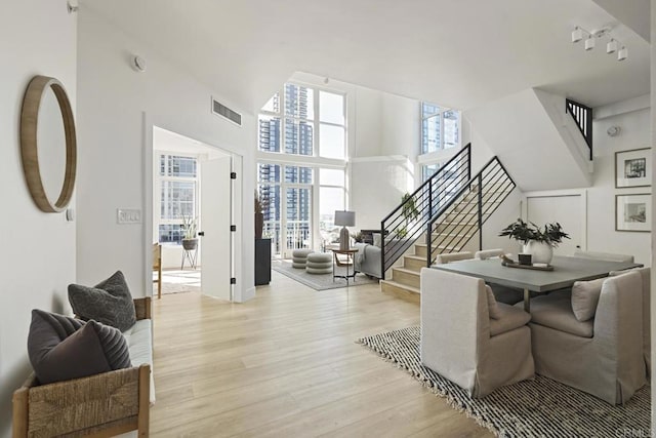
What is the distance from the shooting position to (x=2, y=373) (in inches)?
51.1

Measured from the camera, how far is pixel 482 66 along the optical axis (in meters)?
3.38

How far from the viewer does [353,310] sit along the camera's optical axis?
4.24 meters

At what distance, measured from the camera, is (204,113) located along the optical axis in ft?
12.4

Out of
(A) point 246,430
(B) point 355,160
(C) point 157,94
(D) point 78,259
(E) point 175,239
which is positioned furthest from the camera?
(B) point 355,160

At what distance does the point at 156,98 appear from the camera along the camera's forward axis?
3.05 m

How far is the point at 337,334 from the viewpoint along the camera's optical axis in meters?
3.38

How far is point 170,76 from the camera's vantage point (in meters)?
3.21

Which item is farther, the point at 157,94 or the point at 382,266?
the point at 382,266

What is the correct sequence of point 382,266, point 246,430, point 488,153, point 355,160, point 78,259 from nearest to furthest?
point 246,430 < point 78,259 < point 382,266 < point 488,153 < point 355,160

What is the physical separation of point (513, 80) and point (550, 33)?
102cm

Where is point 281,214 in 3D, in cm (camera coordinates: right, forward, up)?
(-138, 934, 12)

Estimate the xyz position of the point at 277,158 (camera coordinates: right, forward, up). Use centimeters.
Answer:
(-146, 907, 174)

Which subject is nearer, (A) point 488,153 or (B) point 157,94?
(B) point 157,94

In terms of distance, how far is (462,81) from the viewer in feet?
12.4

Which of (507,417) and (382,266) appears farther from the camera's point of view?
(382,266)

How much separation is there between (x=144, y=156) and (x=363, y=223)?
741 cm

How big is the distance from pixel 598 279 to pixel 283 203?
7744mm

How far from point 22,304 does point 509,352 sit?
2.92 metres

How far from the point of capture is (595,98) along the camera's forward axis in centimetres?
431

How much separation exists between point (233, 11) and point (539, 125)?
401cm

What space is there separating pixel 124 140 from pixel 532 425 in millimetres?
3657

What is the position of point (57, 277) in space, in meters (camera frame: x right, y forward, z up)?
(-1.65, 1.93, -0.36)
